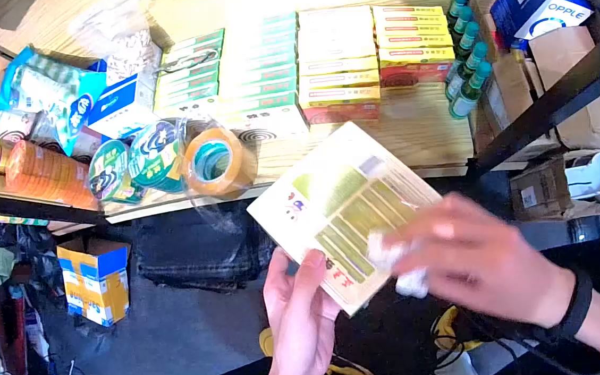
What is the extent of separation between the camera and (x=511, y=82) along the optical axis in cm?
44.9

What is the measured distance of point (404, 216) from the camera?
0.945ft

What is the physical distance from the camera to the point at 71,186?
70.6 cm

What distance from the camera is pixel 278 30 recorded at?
1.861 ft

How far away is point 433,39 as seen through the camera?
1.673ft

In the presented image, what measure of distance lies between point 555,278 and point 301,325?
0.744 feet

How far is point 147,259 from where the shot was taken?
0.80m

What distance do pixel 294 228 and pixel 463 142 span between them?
1.522 ft

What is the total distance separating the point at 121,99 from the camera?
0.55m

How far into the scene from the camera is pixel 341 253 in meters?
0.28

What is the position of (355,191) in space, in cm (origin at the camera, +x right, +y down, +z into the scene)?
(5.1, 0.4, 30.1)

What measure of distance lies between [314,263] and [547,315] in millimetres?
206

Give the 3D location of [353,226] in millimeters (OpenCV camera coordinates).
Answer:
(47, 34, 286)

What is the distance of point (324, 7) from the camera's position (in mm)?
560

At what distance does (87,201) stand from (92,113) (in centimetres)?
29.6

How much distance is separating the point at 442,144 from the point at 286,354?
507 millimetres

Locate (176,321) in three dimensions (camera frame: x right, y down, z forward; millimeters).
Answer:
(-340, 330, 768)
